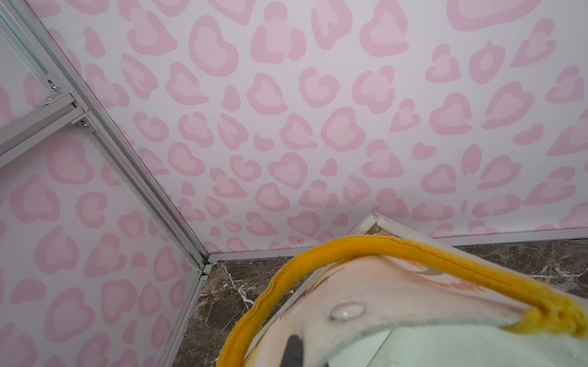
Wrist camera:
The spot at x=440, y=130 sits 0.402 m from the camera.
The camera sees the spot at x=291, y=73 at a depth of 0.391 m.
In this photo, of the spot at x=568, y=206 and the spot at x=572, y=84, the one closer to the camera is the spot at x=572, y=84.
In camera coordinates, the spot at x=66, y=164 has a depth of 0.438 m.
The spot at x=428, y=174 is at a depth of 0.449 m.
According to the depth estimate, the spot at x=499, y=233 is 0.490 m from the camera.
